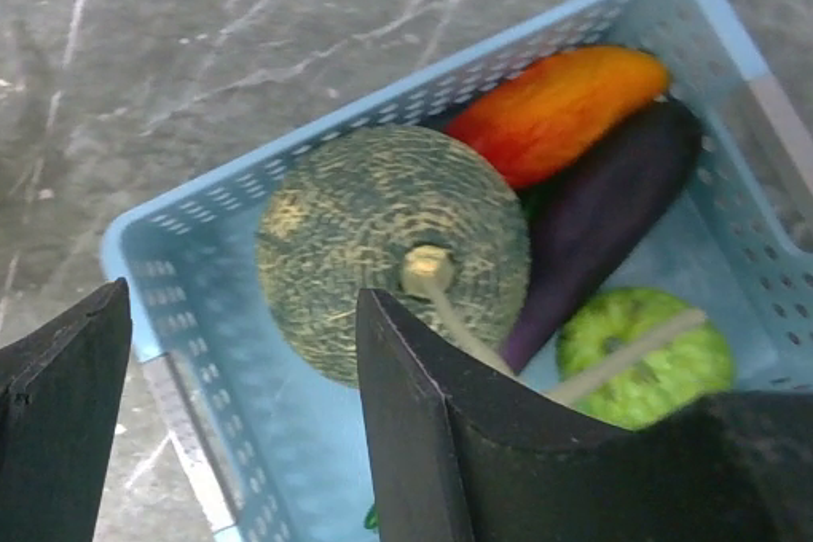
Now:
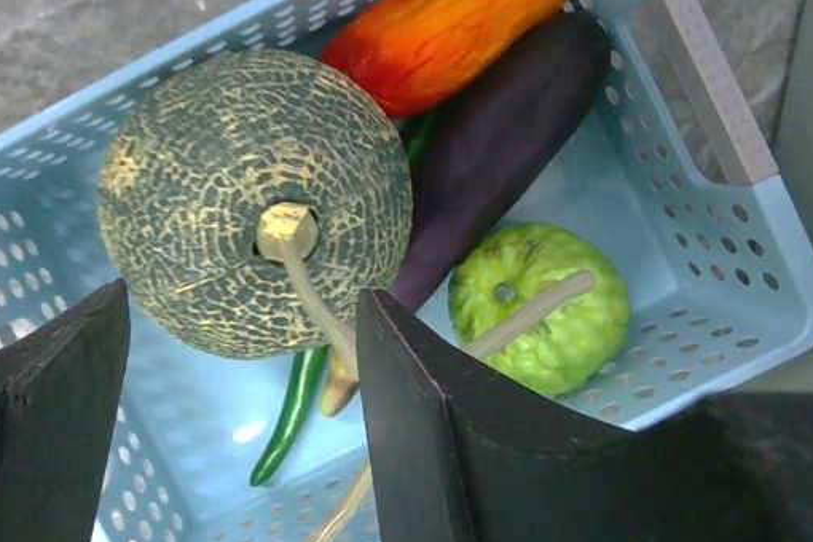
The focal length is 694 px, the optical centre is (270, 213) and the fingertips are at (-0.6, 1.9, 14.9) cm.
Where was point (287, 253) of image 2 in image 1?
[429, 287]
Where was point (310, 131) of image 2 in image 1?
[448, 187]
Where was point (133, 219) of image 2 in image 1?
[294, 256]
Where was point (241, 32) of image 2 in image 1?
[380, 111]
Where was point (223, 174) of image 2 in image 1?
[377, 219]
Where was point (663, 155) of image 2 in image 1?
[757, 229]
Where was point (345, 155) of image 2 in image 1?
[477, 208]
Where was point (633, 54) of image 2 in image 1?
[724, 138]
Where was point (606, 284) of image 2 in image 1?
[707, 338]
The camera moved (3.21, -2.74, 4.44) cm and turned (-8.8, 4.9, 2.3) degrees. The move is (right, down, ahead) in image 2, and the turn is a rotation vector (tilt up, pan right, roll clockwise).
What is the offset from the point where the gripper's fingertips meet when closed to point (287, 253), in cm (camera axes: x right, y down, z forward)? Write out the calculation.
Match in image 1: (429, 287)
Lens distortion: small
With the camera's turn undone = (429, 287) rotated by (8.8, -4.9, -2.3) degrees = (368, 175)
Disparity in x = 368 − 287 = 81 px
Pixels from centre = 368 − 270 = 98 px
Depth = (focal length × move right − pixels from centre × move ahead) / disparity = (694 × 3.21 − 98 × 4.44) / 81 = (2227.74 − 435.12) / 81 = 1792.62 / 81 = 22.1 cm
Right of the camera = (x − centre x) × depth / focal length = (287 − 270) × 22.1 / 694 = 0.5 cm
Down from the camera = (y − centre y) × depth / focal length = (253 − 213) × 22.1 / 694 = 1.3 cm
Offset = (right, down, depth) − fingertips = (0.5, 1.3, 22.1) − (-0.6, 1.9, 14.9) = (1.1, -0.6, 7.2) cm
Between the fingers? no
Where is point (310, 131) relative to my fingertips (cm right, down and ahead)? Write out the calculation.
Match in image 1: (448, 187)
Lens distortion: small
With the camera's turn undone = (448, 187) rotated by (8.8, -4.9, -2.3) degrees = (385, 74)
Disparity in x = 385 − 310 = 75 px
Pixels from centre = 385 − 270 = 115 px
Depth = (focal length × move right − pixels from centre × move ahead) / disparity = (694 × 3.21 − 115 × 4.44) / 75 = (2227.74 − 510.6) / 75 = 1717.14 / 75 = 22.9 cm
Right of the camera = (x − centre x) × depth / focal length = (310 − 270) × 22.9 / 694 = 1.3 cm
Down from the camera = (y − centre y) × depth / focal length = (131 − 213) × 22.9 / 694 = -2.7 cm
Offset = (right, down, depth) − fingertips = (1.3, -2.7, 22.9) − (-0.6, 1.9, 14.9) = (1.9, -4.6, 8.0) cm
Between the fingers? no
